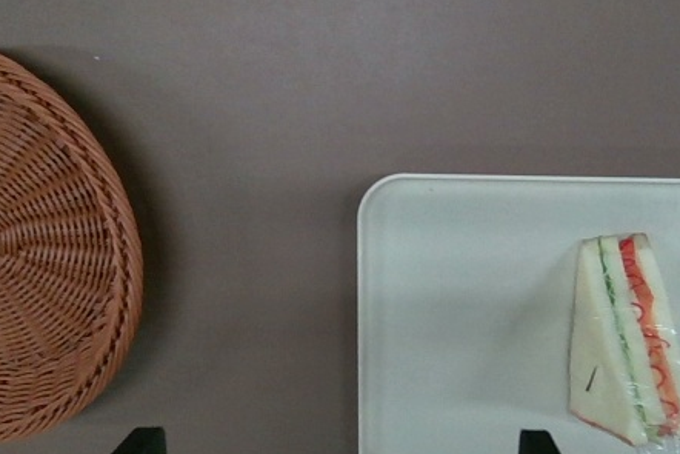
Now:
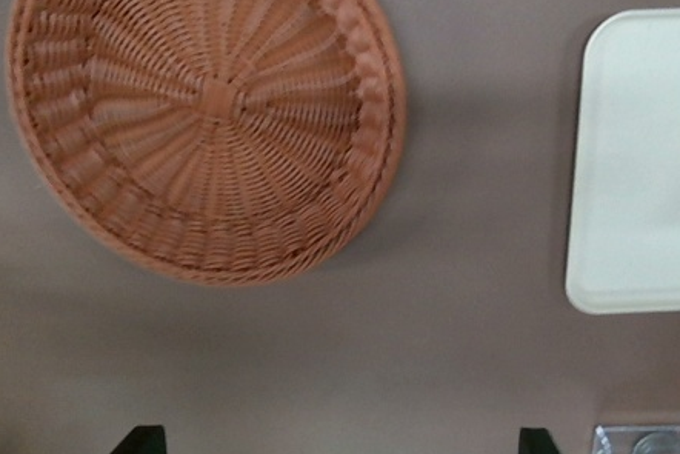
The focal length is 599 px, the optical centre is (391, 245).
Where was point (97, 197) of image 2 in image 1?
out of view
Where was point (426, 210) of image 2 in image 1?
[204, 366]
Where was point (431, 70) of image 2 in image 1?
[201, 220]
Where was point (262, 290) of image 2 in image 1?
[29, 440]
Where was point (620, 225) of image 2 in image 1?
[419, 397]
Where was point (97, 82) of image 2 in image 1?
out of view
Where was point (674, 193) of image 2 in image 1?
[476, 366]
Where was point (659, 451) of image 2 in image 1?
out of view
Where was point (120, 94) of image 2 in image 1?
out of view
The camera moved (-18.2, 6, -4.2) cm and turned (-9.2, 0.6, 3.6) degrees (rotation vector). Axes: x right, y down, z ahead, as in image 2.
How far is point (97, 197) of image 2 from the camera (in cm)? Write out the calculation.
Match in image 1: out of view, so can't triangulate
Estimated depth: about 48.5 cm
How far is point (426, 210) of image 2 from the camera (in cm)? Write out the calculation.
Match in image 1: (204, 366)
Lens distortion: small
Corrected for the turn = (204, 366) rotated by (9.2, -0.6, -3.6) degrees = (206, 280)
Parallax in x = 206 - 426 = -220 px
Pixels from centre = 206 - 391 = -185 px
Depth = (focal length * move right - pixels from centre * move ahead) / parallax = (599 * (-18.2) - (-185) * (-4.2)) / (-220) = (-10901.8 - 777) / (-220) = -11678.8 / (-220) = 53.1 cm
